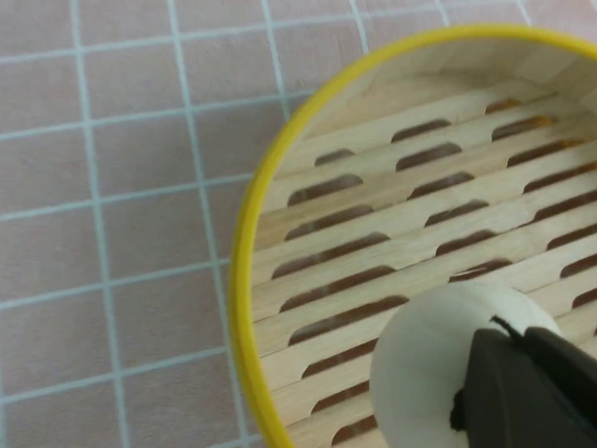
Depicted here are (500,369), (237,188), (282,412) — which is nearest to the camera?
(500,369)

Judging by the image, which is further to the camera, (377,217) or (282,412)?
(377,217)

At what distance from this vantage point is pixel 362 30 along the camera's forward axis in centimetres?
29.8

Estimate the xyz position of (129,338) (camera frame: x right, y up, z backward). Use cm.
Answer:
(-7.3, -4.9, -24.2)

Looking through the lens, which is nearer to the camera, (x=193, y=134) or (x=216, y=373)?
(x=216, y=373)

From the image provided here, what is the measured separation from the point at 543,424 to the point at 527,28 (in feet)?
0.654

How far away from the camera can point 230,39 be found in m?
0.288

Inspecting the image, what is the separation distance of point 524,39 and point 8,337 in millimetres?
252

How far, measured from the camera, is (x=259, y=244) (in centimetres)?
23.2

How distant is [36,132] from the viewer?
10.31 inches

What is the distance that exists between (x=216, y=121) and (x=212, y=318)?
9.6 centimetres

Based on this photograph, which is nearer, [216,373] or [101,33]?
[216,373]

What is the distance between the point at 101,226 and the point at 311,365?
11.4 cm

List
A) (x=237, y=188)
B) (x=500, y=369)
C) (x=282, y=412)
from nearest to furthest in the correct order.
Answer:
(x=500, y=369), (x=282, y=412), (x=237, y=188)

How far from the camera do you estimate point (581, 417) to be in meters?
0.087

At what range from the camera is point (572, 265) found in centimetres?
24.9

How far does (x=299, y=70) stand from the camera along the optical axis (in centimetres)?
28.6

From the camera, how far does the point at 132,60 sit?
0.912 ft

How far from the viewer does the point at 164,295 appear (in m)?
0.249

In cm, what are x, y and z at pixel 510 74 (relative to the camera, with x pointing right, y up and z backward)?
(9.9, 7.0, -26.6)

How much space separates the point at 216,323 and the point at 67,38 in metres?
0.158

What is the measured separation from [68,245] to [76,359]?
50mm

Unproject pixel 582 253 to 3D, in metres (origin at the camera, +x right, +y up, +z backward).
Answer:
(0.125, -0.013, -0.249)
